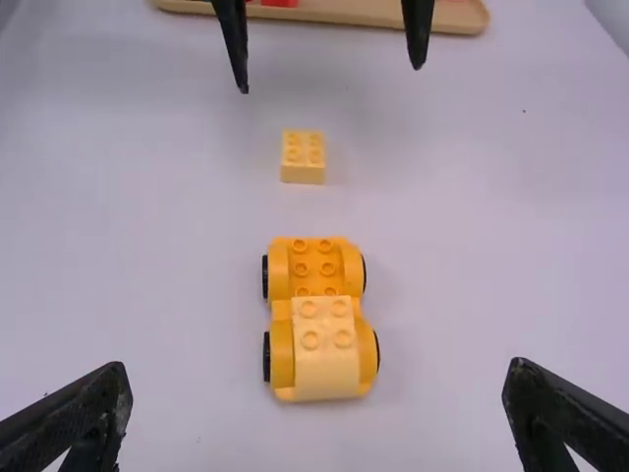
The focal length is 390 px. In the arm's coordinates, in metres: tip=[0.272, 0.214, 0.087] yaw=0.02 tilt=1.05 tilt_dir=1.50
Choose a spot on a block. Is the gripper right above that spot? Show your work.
Block: pixel (302, 147)
Spot straight below the gripper: (285, 441)
Error right in the picture ≈ 0.004 m
Error up in the picture ≈ 0.190 m
Picture right, in the arm's axes = (cos(yaw), sin(yaw)) = (cos(0.02), sin(0.02)) = (1.000, 0.020)
Picture up, in the arm's axes = (-sin(yaw), cos(yaw)) = (-0.020, 1.000)
Move = error right * picture right + error up * picture up = 0.004 * (1.000, 0.020) + 0.190 * (-0.020, 1.000) = (0.000, 0.190) m
New position = tip + move = (0.272, 0.214) + (0.000, 0.190) = (0.272, 0.404) m
Distance to move = sqrt(0.000^2 + 0.190^2) = 0.190 m
Lined up (within 0.02 m)? 0.190 >= 0.02, so no
